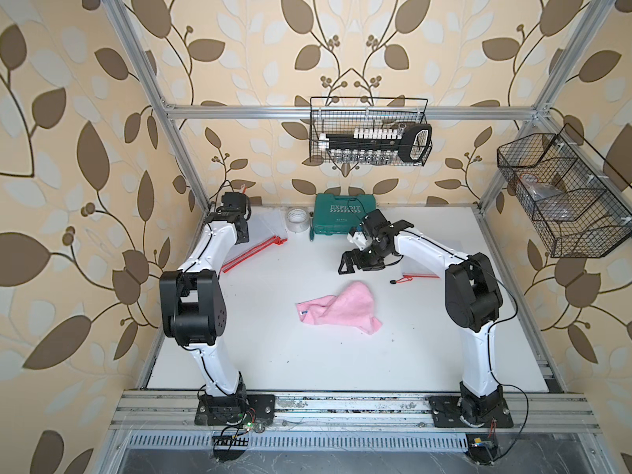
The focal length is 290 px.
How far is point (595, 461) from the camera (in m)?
0.687
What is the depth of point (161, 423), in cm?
74.3
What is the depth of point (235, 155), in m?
1.085
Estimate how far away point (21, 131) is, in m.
0.527
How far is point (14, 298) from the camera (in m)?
0.511
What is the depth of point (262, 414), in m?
0.746
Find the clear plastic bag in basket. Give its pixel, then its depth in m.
(552, 203), 0.713 m
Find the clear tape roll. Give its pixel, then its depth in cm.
(297, 220), 116.8 cm
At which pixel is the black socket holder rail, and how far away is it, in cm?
(363, 145), 86.0 cm
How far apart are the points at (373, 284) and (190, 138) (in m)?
0.815
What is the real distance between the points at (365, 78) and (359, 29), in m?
0.128
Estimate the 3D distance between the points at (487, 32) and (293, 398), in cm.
110.7
